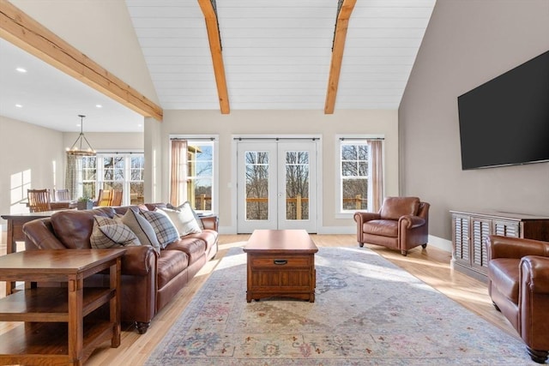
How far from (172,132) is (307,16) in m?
3.64

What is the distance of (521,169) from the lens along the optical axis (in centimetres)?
339

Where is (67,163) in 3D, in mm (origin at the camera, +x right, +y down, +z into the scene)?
(-6083, -579, 8781)

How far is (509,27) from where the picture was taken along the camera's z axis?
3566 mm

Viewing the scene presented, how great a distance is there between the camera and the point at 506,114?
343cm

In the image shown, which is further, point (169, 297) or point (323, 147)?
point (323, 147)

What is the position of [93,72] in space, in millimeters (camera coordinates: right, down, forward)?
(-2372, -1447, 3910)

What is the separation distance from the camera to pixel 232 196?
6633 mm

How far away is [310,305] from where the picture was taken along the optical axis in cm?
267

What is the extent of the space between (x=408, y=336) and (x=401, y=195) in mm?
4864

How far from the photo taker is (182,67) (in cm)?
575

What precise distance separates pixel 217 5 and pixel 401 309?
499 cm

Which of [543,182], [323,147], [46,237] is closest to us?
[46,237]

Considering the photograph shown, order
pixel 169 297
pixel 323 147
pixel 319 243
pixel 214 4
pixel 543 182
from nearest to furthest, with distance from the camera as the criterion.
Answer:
pixel 169 297, pixel 543 182, pixel 214 4, pixel 319 243, pixel 323 147

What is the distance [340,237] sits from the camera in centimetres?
619

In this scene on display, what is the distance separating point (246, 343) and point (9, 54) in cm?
459

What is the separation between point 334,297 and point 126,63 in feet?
15.6

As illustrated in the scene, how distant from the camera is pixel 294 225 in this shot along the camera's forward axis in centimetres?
666

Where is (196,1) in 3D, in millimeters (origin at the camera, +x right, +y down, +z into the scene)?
(-1250, -2896, 4762)

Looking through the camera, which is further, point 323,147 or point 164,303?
point 323,147

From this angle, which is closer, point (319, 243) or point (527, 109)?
point (527, 109)

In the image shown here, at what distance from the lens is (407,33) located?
17.6 ft

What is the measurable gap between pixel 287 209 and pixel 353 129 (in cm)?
232
